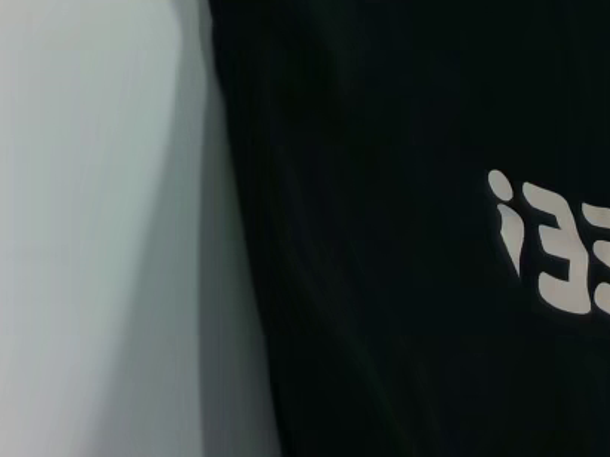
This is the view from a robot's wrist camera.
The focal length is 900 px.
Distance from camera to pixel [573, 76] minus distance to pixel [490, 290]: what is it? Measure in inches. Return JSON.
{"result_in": 4.5}

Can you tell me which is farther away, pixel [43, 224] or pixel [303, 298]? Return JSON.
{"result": "pixel [303, 298]"}

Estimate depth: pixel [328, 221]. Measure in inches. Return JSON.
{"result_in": 10.6}

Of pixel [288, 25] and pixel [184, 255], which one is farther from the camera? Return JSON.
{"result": "pixel [288, 25]"}

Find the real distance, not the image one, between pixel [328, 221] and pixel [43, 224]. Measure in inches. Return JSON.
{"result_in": 3.6}

